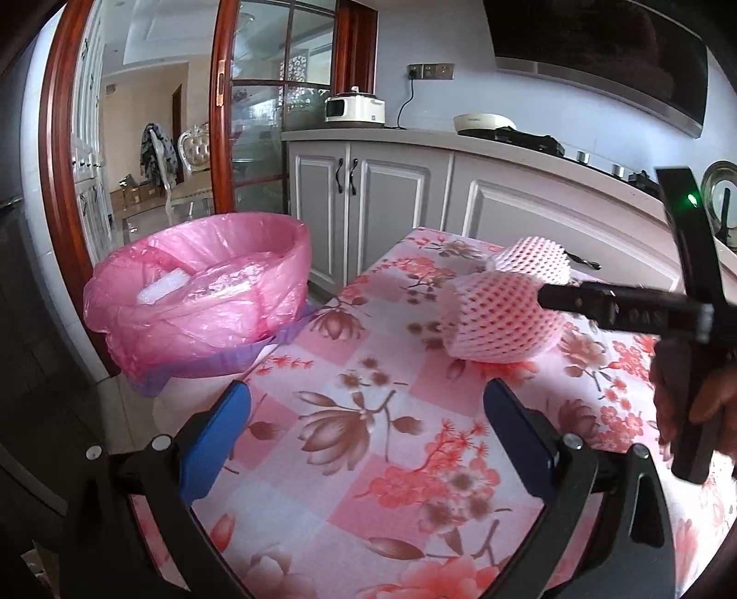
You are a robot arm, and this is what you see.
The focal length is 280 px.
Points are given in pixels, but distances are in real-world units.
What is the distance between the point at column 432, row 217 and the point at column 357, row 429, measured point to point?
~0.696 m.
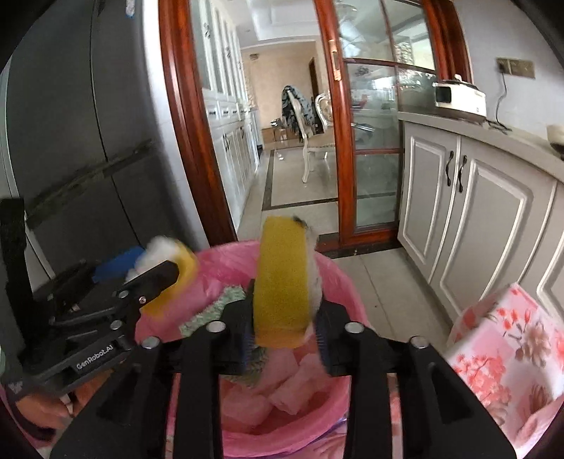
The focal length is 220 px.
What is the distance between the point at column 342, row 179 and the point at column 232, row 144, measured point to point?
~1.077 m.
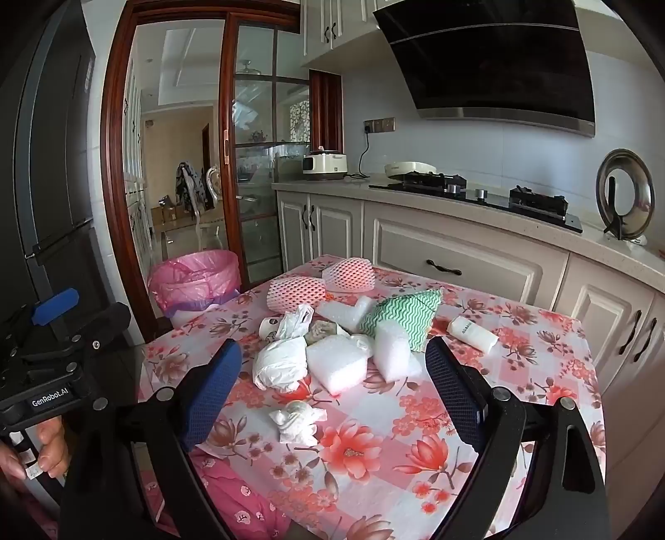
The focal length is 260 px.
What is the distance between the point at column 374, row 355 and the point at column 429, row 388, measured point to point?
~0.097 m.
